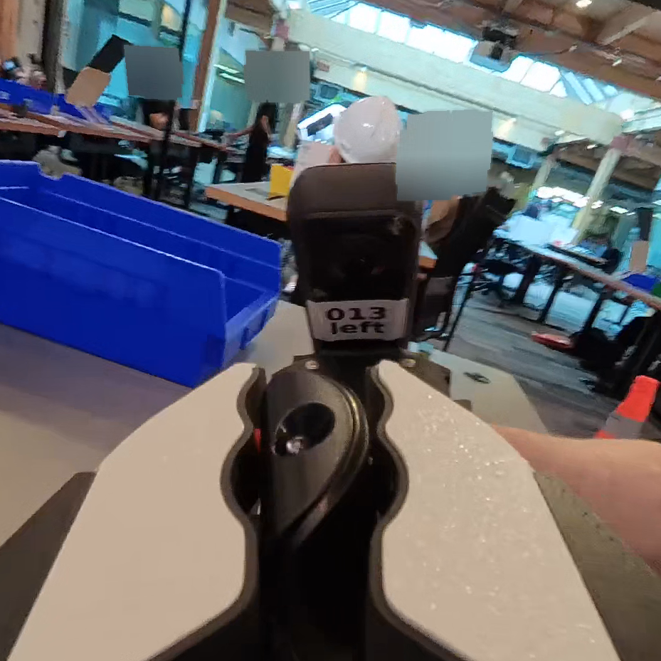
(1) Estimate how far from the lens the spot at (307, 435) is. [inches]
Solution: 3.8 in
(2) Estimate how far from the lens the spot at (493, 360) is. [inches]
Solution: 167.7 in
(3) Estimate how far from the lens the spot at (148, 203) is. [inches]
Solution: 24.9 in
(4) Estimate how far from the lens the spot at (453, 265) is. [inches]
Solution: 96.4 in
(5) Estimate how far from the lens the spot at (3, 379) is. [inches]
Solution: 15.3 in
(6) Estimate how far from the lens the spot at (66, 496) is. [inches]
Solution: 3.3 in
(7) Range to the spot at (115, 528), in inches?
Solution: 3.1 in
